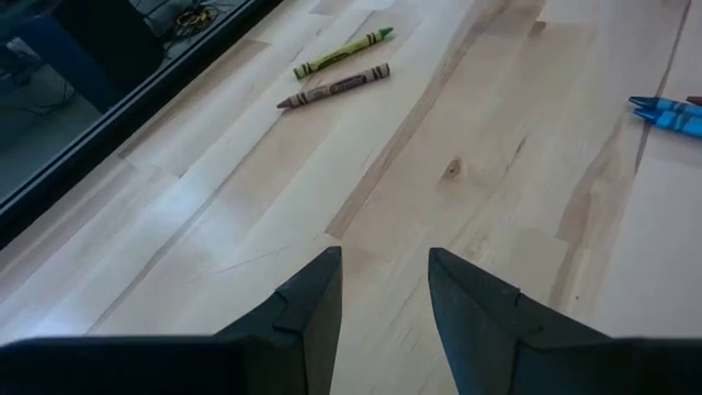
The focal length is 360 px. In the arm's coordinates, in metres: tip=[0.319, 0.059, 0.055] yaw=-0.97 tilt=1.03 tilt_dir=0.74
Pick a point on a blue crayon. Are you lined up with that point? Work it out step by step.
Blue crayon: pixel (656, 103)
Spot straight below the gripper: (409, 332)
Gap right in the picture ≈ 0.144 m
Gap up in the picture ≈ 0.105 m
Picture right, in the arm's axes = (cos(yaw), sin(yaw)) = (cos(-0.97), sin(-0.97)) = (0.565, -0.825)
Picture up, in the arm's axes = (-sin(yaw), cos(yaw)) = (0.825, 0.565)
Move = gap right * picture right + gap up * picture up = 0.144 * (0.565, -0.825) + 0.105 * (0.825, 0.565) = (0.168, -0.059) m
New position = tip + move = (0.319, 0.059) + (0.168, -0.059) = (0.487, 0.000) m
Distance to move = sqrt(0.168^2 + (-0.059)^2) = 0.178 m
Lined up (within 0.02 m)? 0.178 >= 0.02, so no
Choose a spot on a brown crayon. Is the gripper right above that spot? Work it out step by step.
Brown crayon: pixel (376, 72)
Spot straight below the gripper: (409, 332)
Gap right in the picture ≈ -0.006 m
Gap up in the picture ≈ 0.191 m
Picture right, in the arm's axes = (cos(yaw), sin(yaw)) = (cos(-0.97), sin(-0.97)) = (0.565, -0.825)
Picture up, in the arm's axes = (-sin(yaw), cos(yaw)) = (0.825, 0.565)
Move = gap right * picture right + gap up * picture up = -0.006 * (0.565, -0.825) + 0.191 * (0.825, 0.565) = (0.154, 0.113) m
New position = tip + move = (0.319, 0.059) + (0.154, 0.113) = (0.473, 0.172) m
Distance to move = sqrt(0.154^2 + 0.113^2) = 0.191 m
Lined up (within 0.02 m)? 0.191 >= 0.02, so no
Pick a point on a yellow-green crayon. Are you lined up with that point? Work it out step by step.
Yellow-green crayon: pixel (374, 37)
Spot straight below the gripper: (409, 332)
Gap right in the picture ≈ -0.006 m
Gap up in the picture ≈ 0.243 m
Picture right, in the arm's axes = (cos(yaw), sin(yaw)) = (cos(-0.97), sin(-0.97)) = (0.565, -0.825)
Picture up, in the arm's axes = (-sin(yaw), cos(yaw)) = (0.825, 0.565)
Move = gap right * picture right + gap up * picture up = -0.006 * (0.565, -0.825) + 0.243 * (0.825, 0.565) = (0.197, 0.142) m
New position = tip + move = (0.319, 0.059) + (0.197, 0.142) = (0.516, 0.201) m
Distance to move = sqrt(0.197^2 + 0.142^2) = 0.243 m
Lined up (within 0.02 m)? 0.243 >= 0.02, so no
